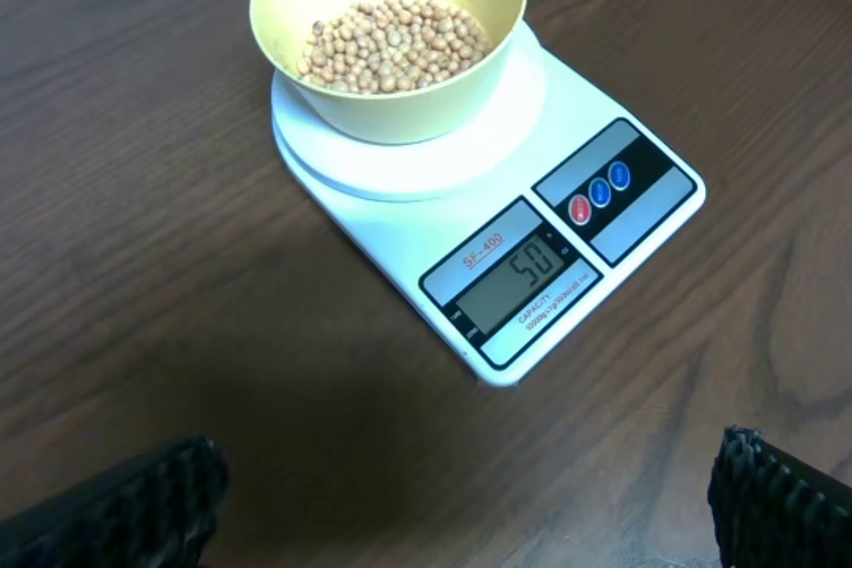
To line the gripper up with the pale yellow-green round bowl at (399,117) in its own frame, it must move 4.1 centimetres up.
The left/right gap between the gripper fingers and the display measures 2.7 centimetres right.
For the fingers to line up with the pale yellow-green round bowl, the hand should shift 2.9 centimetres left.
